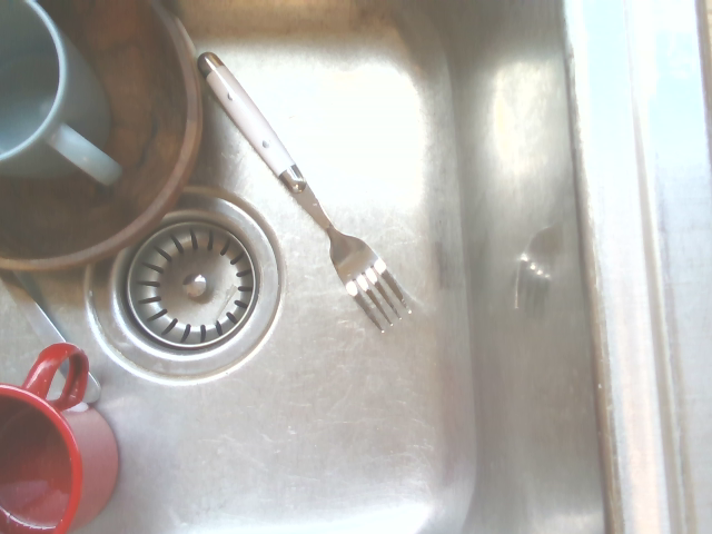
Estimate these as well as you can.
- camera-to-fork at (302,189) distance: 0.41 m.
- viewer distance to the drain at (191,285): 0.41 m.
- pixel (377,47) camera depth: 0.41 m.
- the fork at (302,189) distance from pixel (265,195): 0.02 m.
- pixel (265,195) depth (from camera): 0.41 m.
- pixel (96,362) depth: 0.40 m.
